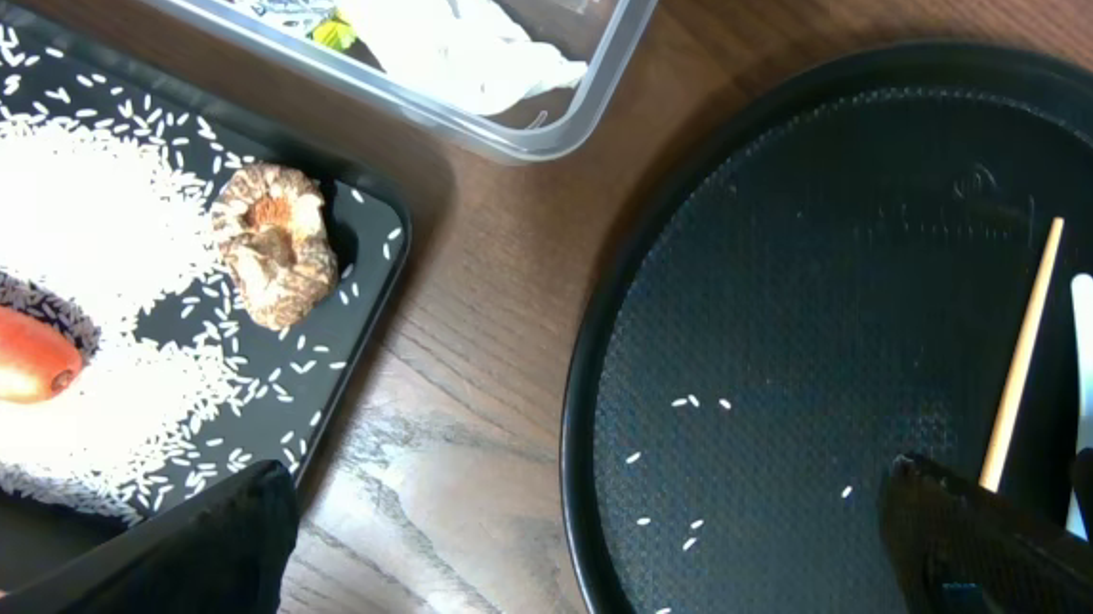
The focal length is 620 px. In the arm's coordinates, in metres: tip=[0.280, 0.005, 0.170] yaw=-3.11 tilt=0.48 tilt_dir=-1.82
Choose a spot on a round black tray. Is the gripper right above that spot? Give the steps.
Round black tray: at (811, 292)
Where the gripper would land: (528, 350)
Error right in the image ≈ 0.129 m
Error up in the image ≈ 0.027 m
Image right, in the arm's axes = (cos(yaw), sin(yaw)) = (cos(-3.11), sin(-3.11)) = (-1.000, -0.032)
Image up, in the arm's axes = (-sin(yaw), cos(yaw)) = (0.032, -1.000)
Move = error right * image right + error up * image up = 0.129 * (-1.000, -0.032) + 0.027 * (0.032, -1.000) = (-0.128, -0.031) m
Target = tip + move = (0.280, 0.005) + (-0.128, -0.031) = (0.152, -0.026) m
Length of the move = sqrt((-0.128)^2 + (-0.031)^2) = 0.132 m
Lined up (within 0.02 m)? 0.132 >= 0.02, so no
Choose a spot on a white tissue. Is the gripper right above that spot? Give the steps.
White tissue: at (456, 52)
Where the gripper would land: (528, 350)
Error right in the image ≈ -0.031 m
Error up in the image ≈ 0.121 m
Image right, in the arm's axes = (cos(yaw), sin(yaw)) = (cos(-3.11), sin(-3.11)) = (-1.000, -0.032)
Image up, in the arm's axes = (-sin(yaw), cos(yaw)) = (0.032, -1.000)
Move = error right * image right + error up * image up = -0.031 * (-1.000, -0.032) + 0.121 * (0.032, -1.000) = (0.035, -0.120) m
Target = tip + move = (0.280, 0.005) + (0.035, -0.120) = (0.315, -0.115) m
Length of the move = sqrt(0.035^2 + (-0.120)^2) = 0.125 m
Lined up (within 0.02 m)? 0.125 >= 0.02, so no
